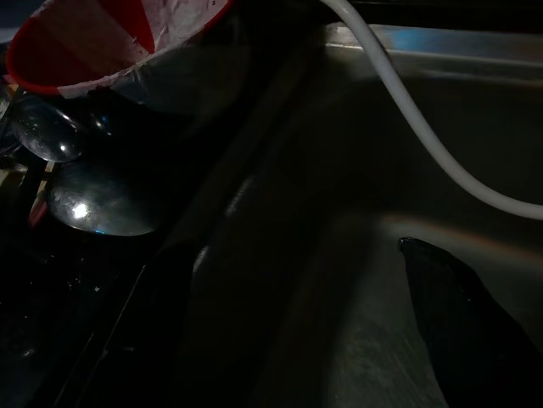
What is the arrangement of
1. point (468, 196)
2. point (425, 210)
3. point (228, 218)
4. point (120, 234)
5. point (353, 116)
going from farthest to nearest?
point (425, 210)
point (468, 196)
point (353, 116)
point (228, 218)
point (120, 234)

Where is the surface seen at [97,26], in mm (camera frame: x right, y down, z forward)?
(-112, -106, 218)

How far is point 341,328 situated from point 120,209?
25.6cm

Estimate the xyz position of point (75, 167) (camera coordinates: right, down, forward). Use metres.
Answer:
(-0.108, -0.014, 0.185)

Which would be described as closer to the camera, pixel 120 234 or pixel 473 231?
pixel 120 234

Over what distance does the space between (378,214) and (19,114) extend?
32.1 centimetres

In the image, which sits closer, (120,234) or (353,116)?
(120,234)

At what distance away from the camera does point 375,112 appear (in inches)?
10.62

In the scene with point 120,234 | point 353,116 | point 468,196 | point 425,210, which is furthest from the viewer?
point 425,210

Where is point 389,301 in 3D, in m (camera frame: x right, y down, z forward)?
(0.119, 0.109, 0.349)

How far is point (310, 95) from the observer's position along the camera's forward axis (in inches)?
10.57

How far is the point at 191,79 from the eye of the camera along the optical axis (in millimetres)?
158

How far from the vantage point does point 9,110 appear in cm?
19.7

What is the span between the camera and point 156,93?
15.3cm

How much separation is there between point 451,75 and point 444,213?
145 millimetres

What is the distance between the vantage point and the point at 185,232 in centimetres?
19.3

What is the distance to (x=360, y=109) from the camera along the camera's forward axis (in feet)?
0.88

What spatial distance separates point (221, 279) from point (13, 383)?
11.1 centimetres

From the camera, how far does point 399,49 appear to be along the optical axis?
10.05 inches

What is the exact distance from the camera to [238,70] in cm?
18.2

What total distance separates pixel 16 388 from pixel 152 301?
12.6 cm

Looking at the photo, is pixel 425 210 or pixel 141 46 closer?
pixel 141 46

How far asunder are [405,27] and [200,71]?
17.5 centimetres
